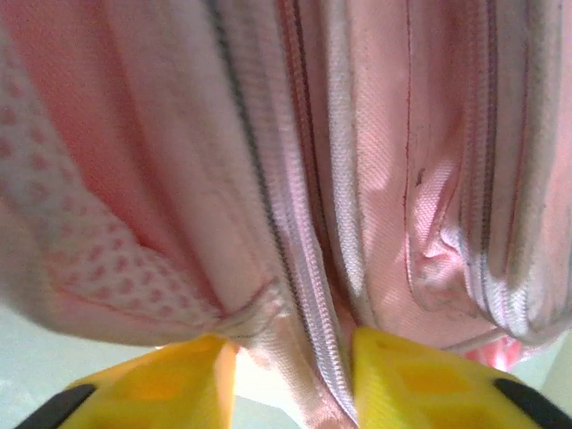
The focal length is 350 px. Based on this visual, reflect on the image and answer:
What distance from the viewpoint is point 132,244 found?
7.9cm

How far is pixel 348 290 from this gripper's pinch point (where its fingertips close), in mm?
21

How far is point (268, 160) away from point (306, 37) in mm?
26

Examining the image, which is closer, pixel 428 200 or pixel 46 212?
pixel 46 212

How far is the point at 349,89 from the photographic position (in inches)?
2.97

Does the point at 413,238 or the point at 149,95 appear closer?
the point at 149,95

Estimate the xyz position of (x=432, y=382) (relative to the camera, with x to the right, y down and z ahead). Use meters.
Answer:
(0.029, 0.033, 0.069)

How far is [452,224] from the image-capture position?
10.1cm

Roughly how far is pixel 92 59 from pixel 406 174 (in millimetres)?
77

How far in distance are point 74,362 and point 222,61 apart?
107 millimetres

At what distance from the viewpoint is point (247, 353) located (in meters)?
0.091

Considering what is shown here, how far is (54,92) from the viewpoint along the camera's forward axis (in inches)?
2.74

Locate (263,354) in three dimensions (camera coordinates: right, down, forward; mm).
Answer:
(-6, 36, 89)

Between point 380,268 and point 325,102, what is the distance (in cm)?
4.7

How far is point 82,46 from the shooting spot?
7.0 cm

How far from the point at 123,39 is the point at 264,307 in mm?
66

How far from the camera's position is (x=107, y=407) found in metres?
0.058

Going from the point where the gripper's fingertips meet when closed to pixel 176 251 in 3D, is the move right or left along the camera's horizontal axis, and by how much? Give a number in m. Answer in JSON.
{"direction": "left", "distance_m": 0.028}

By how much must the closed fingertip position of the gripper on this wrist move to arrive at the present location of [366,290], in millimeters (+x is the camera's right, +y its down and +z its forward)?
(21, -14, 3)

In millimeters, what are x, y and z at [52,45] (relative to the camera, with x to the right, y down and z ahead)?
(-45, -33, 67)

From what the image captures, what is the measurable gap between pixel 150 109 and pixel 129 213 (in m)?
0.024

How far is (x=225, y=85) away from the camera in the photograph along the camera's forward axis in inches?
2.67

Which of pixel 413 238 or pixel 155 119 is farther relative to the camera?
pixel 413 238

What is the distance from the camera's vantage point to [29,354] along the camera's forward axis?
105 mm
